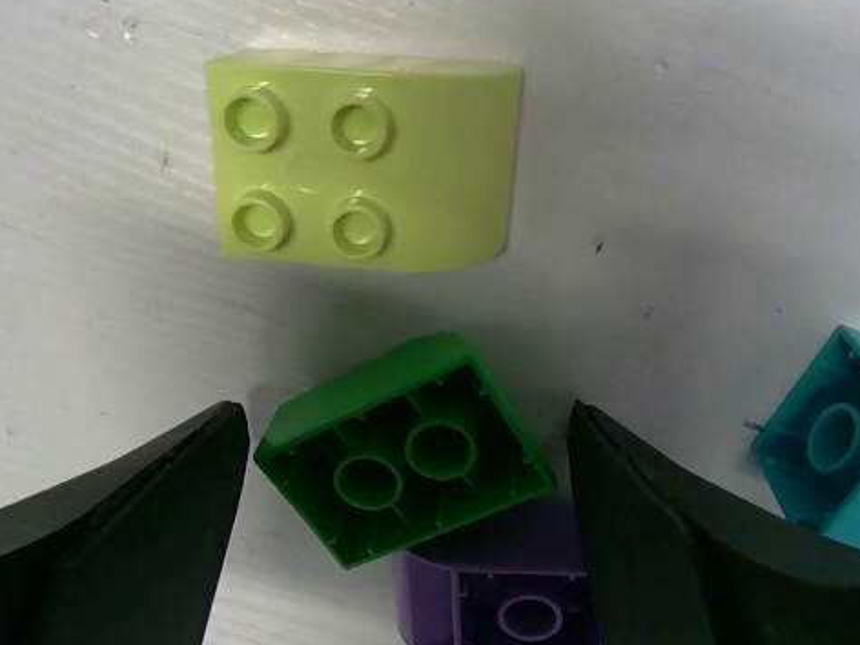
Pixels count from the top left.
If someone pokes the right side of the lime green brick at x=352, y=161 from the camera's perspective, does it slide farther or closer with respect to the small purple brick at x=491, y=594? farther
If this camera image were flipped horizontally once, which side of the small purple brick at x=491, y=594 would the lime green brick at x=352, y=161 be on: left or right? right
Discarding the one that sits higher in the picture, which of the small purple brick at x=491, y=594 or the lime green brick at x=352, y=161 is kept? the small purple brick
